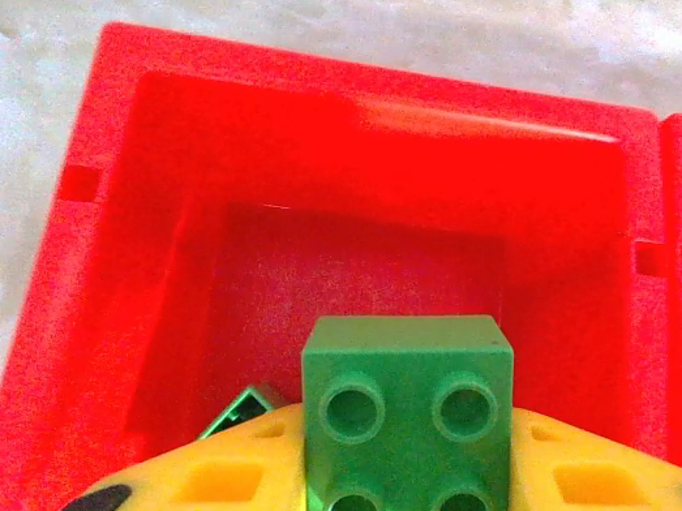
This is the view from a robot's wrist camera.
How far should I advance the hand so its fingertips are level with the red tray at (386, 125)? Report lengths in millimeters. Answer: 44 mm.
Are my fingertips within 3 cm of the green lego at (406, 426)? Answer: Yes.
